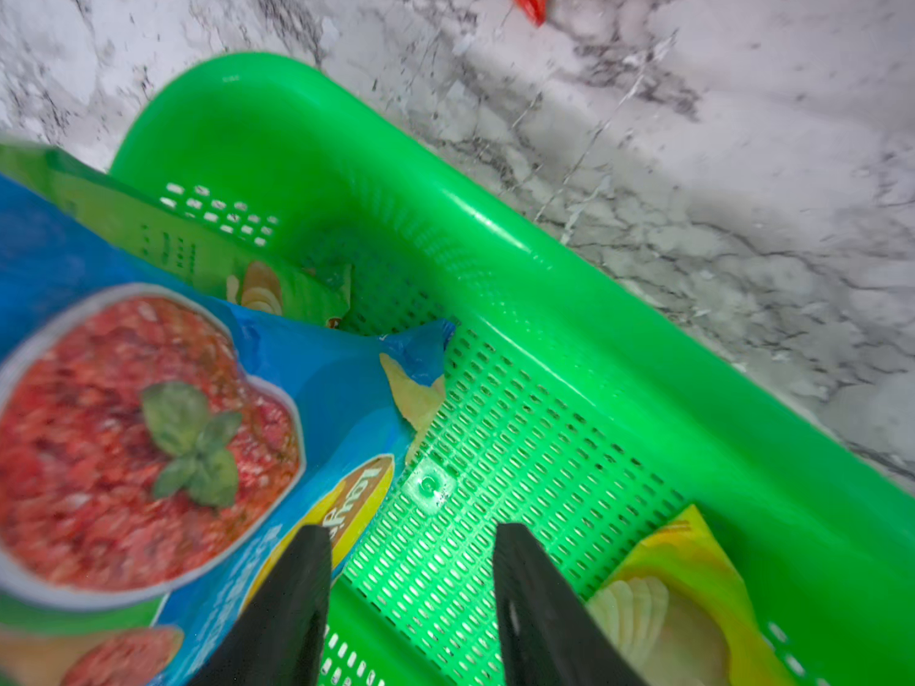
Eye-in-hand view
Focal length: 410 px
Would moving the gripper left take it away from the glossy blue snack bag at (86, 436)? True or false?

False.

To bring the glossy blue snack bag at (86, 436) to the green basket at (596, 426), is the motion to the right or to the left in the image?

Right.

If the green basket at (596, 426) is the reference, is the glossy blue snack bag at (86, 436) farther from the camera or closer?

Closer.

